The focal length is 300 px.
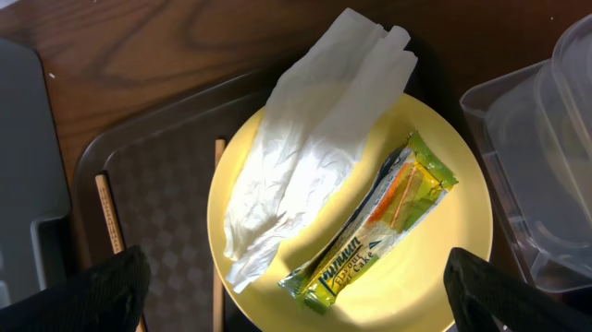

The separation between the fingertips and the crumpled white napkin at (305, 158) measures 111 mm.
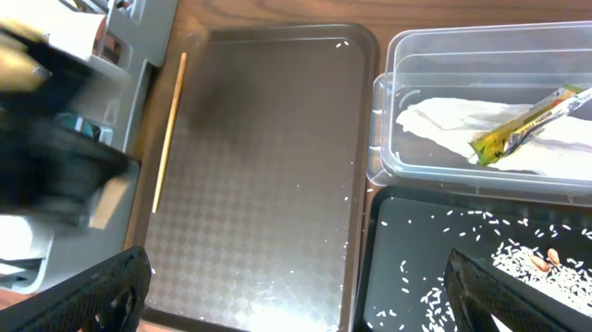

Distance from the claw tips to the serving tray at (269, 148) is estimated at 304 mm.
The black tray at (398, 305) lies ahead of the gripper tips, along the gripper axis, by 159 mm.
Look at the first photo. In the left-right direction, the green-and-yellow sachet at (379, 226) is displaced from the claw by 57 mm right.
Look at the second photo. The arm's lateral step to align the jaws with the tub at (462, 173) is 149 mm right.
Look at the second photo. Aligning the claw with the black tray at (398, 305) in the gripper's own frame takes 112 mm right and 200 mm down.
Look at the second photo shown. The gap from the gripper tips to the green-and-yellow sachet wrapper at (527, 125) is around 295 mm.
